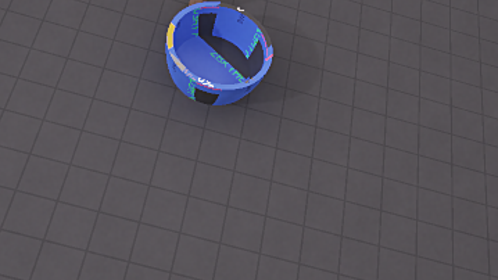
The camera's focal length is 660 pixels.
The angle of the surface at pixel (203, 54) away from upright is 90 degrees.
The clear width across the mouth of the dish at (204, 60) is 6.3cm.
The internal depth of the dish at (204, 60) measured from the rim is 2.6cm.
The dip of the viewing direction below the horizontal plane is 58 degrees.
